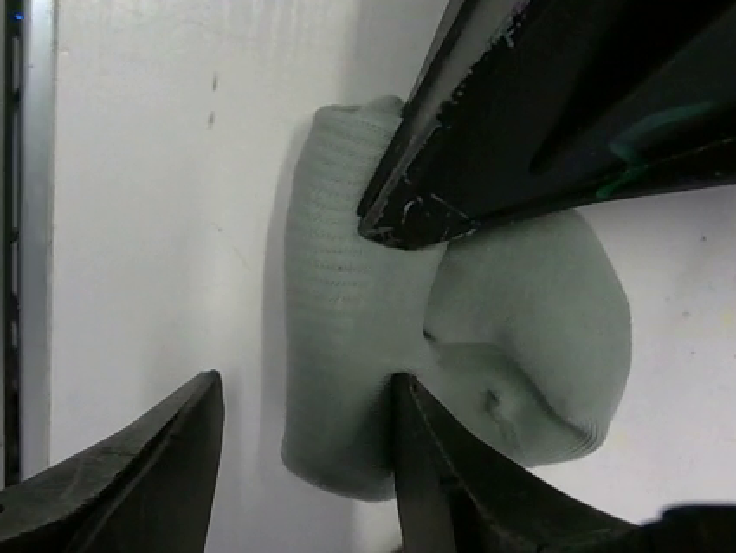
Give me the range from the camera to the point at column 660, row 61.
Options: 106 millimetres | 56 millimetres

106 millimetres

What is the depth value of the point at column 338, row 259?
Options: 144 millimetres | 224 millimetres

144 millimetres

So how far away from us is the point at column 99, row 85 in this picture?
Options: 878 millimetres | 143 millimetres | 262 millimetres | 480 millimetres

143 millimetres

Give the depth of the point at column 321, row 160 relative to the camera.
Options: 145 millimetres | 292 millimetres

145 millimetres

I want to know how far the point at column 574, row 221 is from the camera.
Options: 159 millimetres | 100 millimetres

159 millimetres

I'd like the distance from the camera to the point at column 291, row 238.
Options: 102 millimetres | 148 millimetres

148 millimetres

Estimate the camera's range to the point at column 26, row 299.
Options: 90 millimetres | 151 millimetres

151 millimetres

